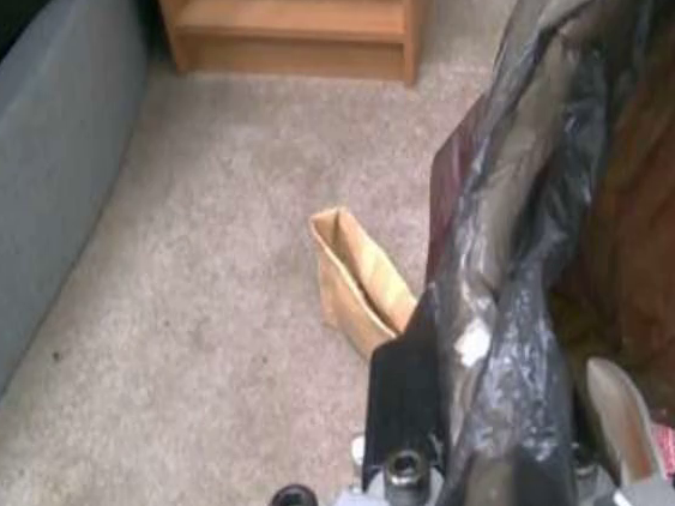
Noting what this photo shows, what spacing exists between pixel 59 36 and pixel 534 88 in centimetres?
66.2

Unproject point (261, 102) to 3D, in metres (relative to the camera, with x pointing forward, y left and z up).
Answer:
(0.943, 0.113, 0.174)

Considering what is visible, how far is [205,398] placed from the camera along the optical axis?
2.047 ft

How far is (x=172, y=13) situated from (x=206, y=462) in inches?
24.99

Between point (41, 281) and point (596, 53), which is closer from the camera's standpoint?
point (596, 53)

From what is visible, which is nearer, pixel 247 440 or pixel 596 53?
pixel 596 53

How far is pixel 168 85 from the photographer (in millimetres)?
985

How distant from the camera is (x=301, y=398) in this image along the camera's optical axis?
610mm

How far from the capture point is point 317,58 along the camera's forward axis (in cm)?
99.2

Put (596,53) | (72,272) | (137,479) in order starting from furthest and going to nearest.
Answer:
(72,272) → (137,479) → (596,53)

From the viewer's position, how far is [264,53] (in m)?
1.013

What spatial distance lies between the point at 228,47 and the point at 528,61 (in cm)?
93.8

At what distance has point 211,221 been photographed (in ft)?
2.568

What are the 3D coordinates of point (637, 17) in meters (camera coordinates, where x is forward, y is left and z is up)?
(0.134, -0.071, 0.042)

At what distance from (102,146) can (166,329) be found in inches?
9.03

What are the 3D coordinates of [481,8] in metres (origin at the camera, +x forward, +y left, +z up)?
(1.038, -0.258, 0.325)

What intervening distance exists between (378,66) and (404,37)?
0.211ft

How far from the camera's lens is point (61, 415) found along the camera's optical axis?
632 millimetres

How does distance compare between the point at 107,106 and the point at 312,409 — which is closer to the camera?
the point at 312,409

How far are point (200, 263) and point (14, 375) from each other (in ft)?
0.706

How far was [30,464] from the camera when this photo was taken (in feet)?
1.978

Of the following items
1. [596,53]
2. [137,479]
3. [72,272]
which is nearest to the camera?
[596,53]

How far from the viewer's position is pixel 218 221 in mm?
781
